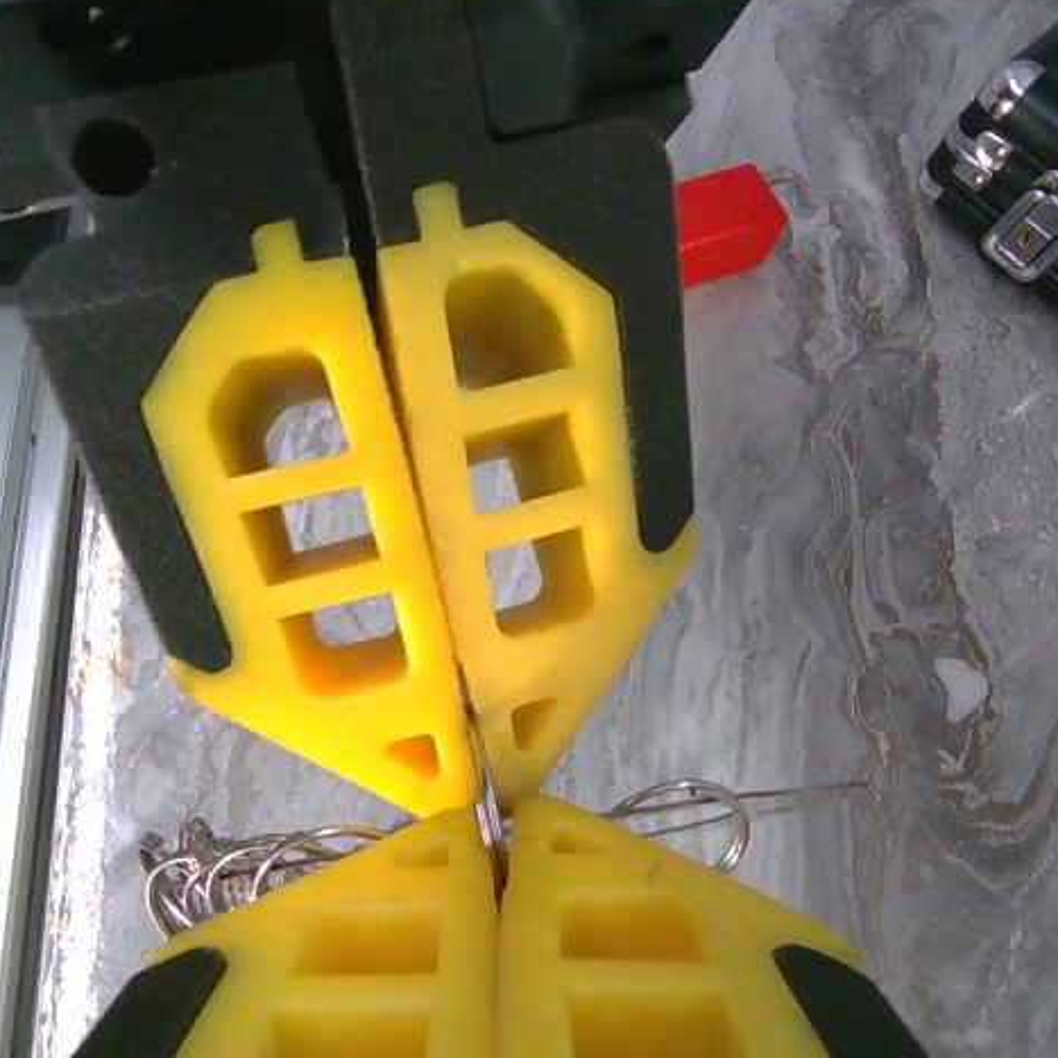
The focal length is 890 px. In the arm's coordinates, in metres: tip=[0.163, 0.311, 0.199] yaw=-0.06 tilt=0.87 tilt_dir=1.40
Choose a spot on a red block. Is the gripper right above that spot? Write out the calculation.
Red block: at (737, 220)
Where the gripper would land: (418, 893)
Offset right in the image ≈ 0.114 m
Offset up in the image ≈ 0.228 m
Image right, in the arm's axes = (cos(yaw), sin(yaw)) = (cos(-0.06), sin(-0.06)) = (0.998, -0.060)
Image up, in the arm's axes = (-sin(yaw), cos(yaw)) = (0.060, 0.998)
Move = offset right × image right + offset up × image up = 0.114 × (0.998, -0.060) + 0.228 × (0.060, 0.998) = (0.127, 0.221) m
Goal = tip + move = (0.163, 0.311) + (0.127, 0.221) = (0.290, 0.532) m
Distance to move = √(0.127² + 0.221²) = 0.255 m
Lined up (within 0.02 m)? 0.255 ≥ 0.02, so no
